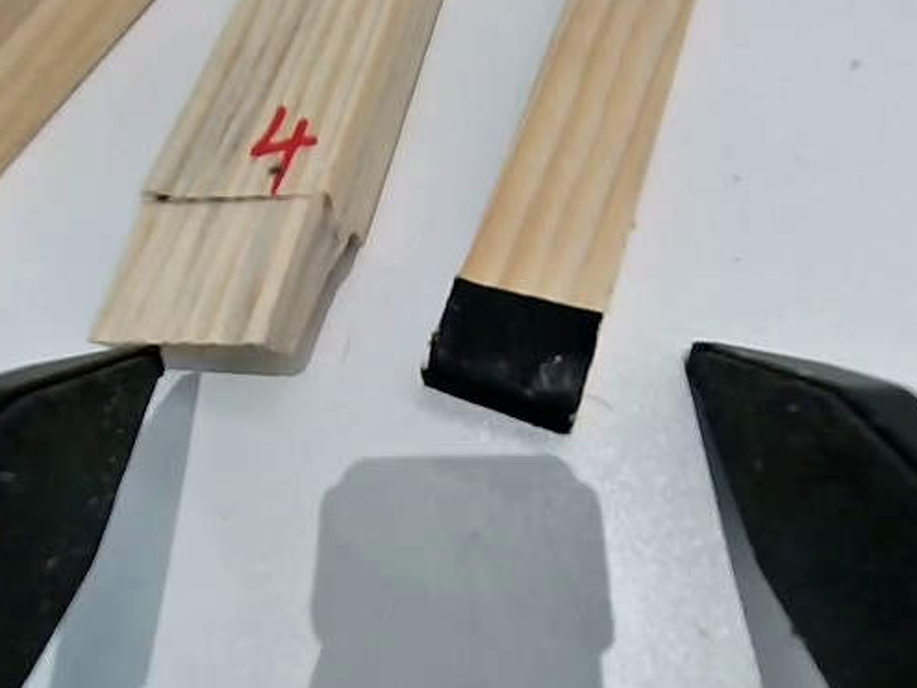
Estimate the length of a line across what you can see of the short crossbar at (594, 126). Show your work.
Physical size ≈ 2.6 cm
Opposite edges: (528, 106), (655, 145)
Size in the image = √((655 - 528)² + (145 - 106)²) = 133 px
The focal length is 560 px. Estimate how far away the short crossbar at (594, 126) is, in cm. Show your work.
Depth = focal length · physical size / size in the image = 560 · 2.6 / 133 = 10.9 cm
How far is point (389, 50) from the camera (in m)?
0.128
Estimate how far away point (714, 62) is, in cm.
12.9
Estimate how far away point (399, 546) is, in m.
0.097
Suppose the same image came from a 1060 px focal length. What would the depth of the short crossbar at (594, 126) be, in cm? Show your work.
Depth = focal length · physical size / size in the image = 1060 · 2.6 / 133 = 20.7 cm
